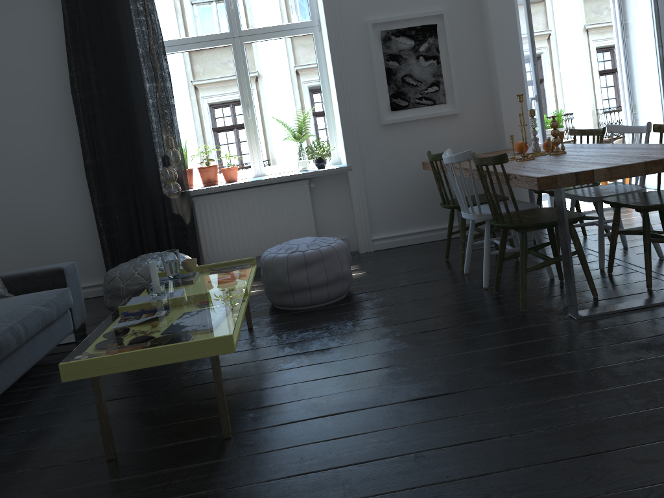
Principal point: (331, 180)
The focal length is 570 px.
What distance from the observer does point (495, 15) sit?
474cm

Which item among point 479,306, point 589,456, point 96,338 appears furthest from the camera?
point 96,338

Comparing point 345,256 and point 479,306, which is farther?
point 345,256

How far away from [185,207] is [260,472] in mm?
3076

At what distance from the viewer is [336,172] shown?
16.1 feet

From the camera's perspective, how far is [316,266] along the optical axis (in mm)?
3537

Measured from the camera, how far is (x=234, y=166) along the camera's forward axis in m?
5.03

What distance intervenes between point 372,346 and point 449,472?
109cm

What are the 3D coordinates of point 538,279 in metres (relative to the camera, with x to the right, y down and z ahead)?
(1.25, 0.59, 3.46)

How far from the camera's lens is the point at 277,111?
533cm

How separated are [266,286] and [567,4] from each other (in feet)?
40.5

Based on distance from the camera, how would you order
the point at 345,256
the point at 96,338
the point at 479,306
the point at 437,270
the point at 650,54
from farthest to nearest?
the point at 650,54 → the point at 96,338 → the point at 437,270 → the point at 345,256 → the point at 479,306

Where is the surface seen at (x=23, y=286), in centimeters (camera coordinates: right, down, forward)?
(-191, 65, 353)

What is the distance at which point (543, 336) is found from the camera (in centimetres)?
258

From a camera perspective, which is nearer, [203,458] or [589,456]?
[589,456]

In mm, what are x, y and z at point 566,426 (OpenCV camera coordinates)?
(756, 791, 1840)

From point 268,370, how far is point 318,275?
3.04ft

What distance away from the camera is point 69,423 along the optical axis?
7.94 feet

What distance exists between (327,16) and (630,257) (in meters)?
2.93

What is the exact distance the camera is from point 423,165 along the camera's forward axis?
187 inches

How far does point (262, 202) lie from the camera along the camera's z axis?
4.91 metres

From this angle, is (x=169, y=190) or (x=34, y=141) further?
(x=34, y=141)

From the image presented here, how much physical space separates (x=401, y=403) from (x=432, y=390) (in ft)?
0.46
